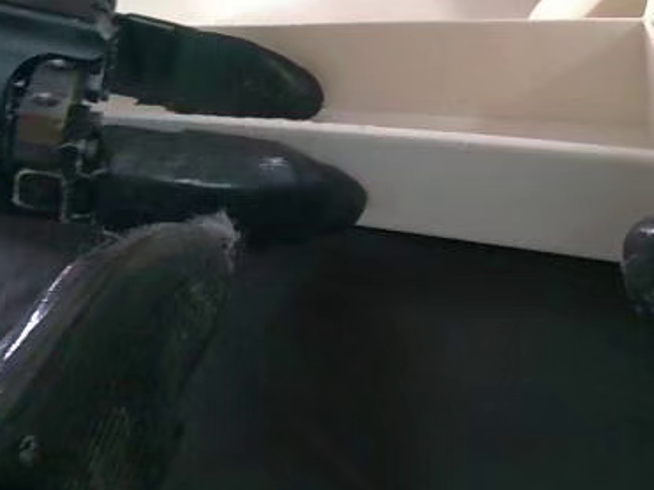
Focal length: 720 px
Tell me how far into the scene pixel [252, 143] sits, measured from the camera. 17.1 centimetres
Which is closer to where the photo was taken from, pixel [492, 489] or pixel [505, 307]? pixel [492, 489]
How far is pixel [545, 185] located from pixel [438, 475]? 6.4 centimetres
Camera distance of pixel [34, 261]? 25.1 centimetres
the depth at pixel [545, 185]? 15.0 centimetres
